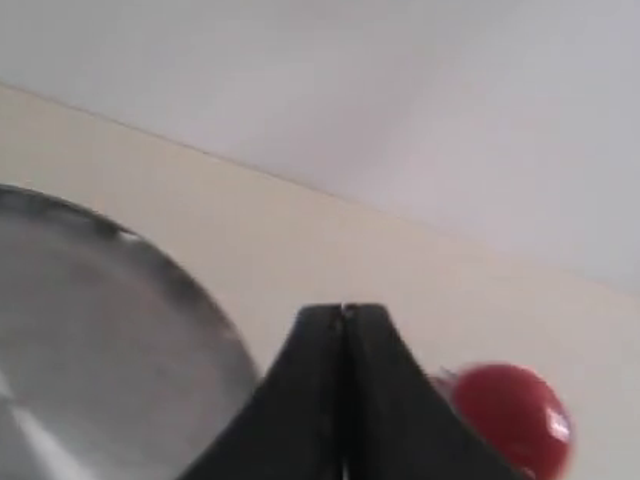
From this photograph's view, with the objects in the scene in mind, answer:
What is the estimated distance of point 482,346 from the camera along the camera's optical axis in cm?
66.0

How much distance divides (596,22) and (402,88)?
177 millimetres

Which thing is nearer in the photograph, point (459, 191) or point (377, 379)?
point (377, 379)

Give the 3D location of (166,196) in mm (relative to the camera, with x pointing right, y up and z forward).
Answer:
(-109, 31, 540)

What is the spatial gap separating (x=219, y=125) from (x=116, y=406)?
282 mm

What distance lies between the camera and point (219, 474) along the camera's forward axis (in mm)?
74

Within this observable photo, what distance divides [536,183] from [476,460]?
0.718 meters

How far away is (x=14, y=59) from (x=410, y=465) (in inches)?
19.74

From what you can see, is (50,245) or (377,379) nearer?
(377,379)

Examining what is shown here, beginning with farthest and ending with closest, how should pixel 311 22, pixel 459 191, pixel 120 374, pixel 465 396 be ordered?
1. pixel 459 191
2. pixel 311 22
3. pixel 465 396
4. pixel 120 374

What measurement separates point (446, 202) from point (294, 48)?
0.839 feet

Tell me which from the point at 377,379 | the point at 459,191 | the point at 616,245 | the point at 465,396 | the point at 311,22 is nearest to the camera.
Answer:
the point at 377,379

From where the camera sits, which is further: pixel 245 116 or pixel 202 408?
pixel 245 116

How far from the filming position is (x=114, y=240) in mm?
444

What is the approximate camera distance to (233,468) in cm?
7.5

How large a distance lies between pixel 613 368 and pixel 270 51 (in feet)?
1.625

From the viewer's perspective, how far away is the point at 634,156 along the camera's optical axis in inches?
30.49

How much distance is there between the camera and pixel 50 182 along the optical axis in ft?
1.550

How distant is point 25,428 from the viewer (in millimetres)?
331

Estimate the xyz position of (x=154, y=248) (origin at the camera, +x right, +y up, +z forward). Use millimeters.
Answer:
(-99, -5, 461)

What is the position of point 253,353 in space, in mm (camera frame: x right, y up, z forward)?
(-40, -67, 463)

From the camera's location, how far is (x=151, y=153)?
1.879ft

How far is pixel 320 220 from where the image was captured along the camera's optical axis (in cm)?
65.7
